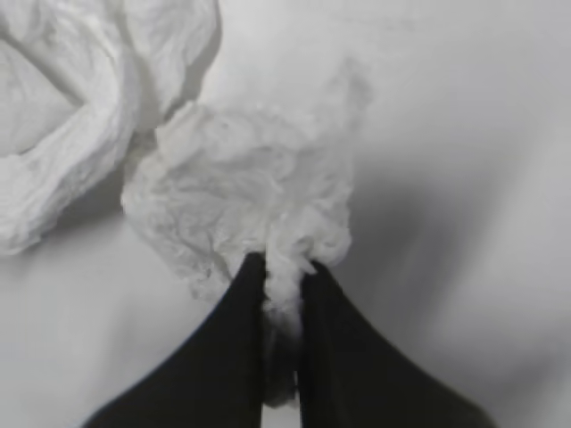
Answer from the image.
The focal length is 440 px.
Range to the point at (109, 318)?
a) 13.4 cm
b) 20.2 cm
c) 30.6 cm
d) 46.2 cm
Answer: a) 13.4 cm
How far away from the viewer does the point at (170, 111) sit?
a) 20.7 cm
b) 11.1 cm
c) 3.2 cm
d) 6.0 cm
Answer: b) 11.1 cm
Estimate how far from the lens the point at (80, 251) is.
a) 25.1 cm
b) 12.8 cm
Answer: b) 12.8 cm
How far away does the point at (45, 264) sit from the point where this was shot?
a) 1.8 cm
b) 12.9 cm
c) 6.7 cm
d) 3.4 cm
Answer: b) 12.9 cm
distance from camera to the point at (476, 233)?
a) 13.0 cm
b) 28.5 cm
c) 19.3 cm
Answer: a) 13.0 cm
